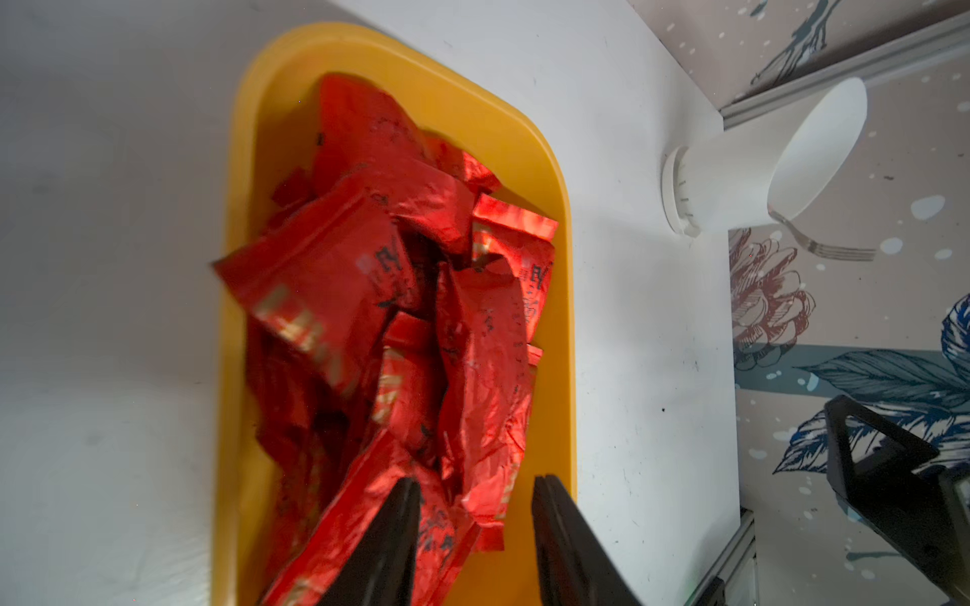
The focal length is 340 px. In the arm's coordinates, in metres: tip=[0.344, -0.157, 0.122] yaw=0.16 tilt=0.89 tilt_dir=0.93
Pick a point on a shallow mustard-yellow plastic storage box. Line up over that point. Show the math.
Shallow mustard-yellow plastic storage box: pixel (278, 99)
Going straight down, the gripper lands at: (411, 453)
Offset right in the image ≈ -0.046 m
Offset up in the image ≈ 0.115 m
Image right, in the arm's axes = (cos(yaw), sin(yaw)) = (cos(0.16), sin(0.16)) = (0.987, 0.159)
Image up, in the arm's axes = (-sin(yaw), cos(yaw)) = (-0.159, 0.987)
Move = offset right · image right + offset up · image up = -0.046 · (0.987, 0.159) + 0.115 · (-0.159, 0.987) = (-0.064, 0.106) m
New position = tip + move = (0.344, -0.157) + (-0.064, 0.106) = (0.280, -0.051) m
Length of the move = √((-0.064)² + 0.106²) = 0.124 m
Lined up before the move (within 0.02 m)? 0.124 ≥ 0.02, so no
